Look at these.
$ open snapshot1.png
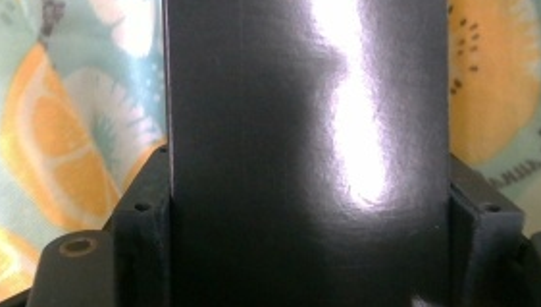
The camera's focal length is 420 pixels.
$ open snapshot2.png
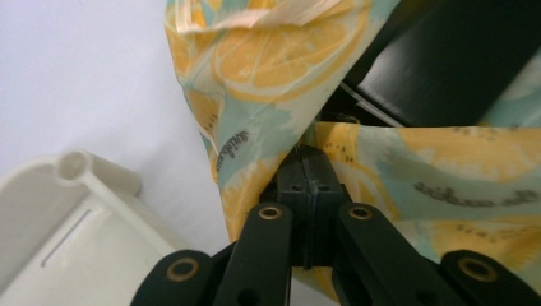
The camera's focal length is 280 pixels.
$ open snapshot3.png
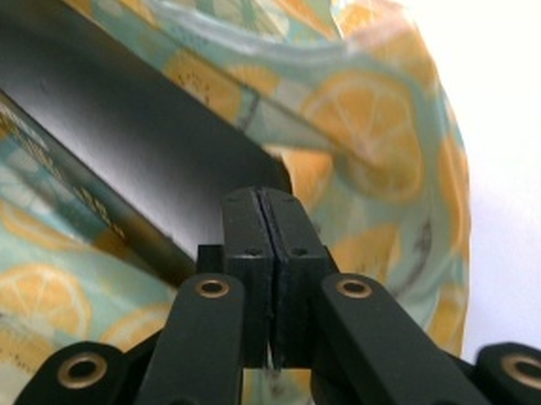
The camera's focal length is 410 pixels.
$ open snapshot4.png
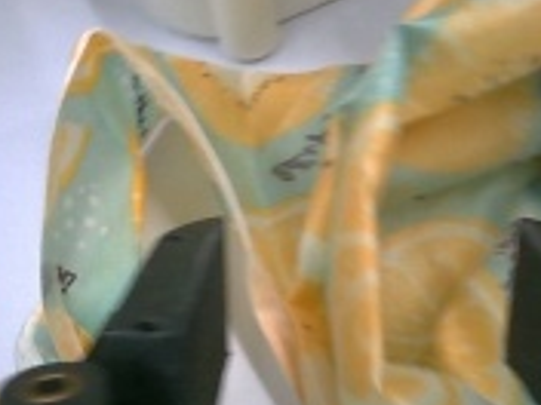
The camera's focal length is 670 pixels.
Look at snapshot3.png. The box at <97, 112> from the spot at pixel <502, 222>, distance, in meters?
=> 0.199
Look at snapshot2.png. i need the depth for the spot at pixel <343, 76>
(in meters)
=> 0.090
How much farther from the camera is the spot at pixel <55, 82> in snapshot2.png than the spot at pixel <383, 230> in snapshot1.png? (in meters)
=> 0.103
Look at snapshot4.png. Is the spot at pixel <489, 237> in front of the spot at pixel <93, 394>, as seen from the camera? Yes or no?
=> no
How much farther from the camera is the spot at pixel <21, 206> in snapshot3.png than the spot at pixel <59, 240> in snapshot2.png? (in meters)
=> 0.028
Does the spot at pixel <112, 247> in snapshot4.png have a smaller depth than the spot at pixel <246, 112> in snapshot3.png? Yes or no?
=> yes
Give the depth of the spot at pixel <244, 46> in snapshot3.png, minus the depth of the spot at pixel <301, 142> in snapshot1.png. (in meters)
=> 0.072
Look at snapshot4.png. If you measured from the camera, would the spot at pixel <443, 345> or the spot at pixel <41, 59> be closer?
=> spot at pixel <443, 345>
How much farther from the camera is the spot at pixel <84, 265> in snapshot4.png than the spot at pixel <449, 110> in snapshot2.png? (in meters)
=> 0.034
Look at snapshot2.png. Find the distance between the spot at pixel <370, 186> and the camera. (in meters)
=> 0.086
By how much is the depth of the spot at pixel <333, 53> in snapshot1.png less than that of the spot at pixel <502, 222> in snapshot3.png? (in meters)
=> 0.143
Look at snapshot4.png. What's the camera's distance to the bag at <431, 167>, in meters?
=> 0.127
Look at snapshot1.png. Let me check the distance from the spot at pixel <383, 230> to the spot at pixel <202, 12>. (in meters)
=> 0.051
